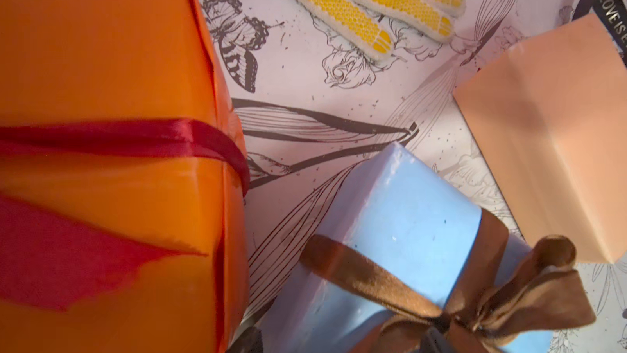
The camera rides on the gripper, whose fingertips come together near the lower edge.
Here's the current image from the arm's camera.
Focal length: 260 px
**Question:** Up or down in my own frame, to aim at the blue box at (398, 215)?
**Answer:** Up.

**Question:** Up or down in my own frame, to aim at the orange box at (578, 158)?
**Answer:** Up.

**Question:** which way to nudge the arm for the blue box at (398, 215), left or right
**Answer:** Right.

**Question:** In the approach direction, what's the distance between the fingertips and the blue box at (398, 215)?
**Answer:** 4.9 cm.

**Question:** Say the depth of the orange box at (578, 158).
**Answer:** 19.6 cm.

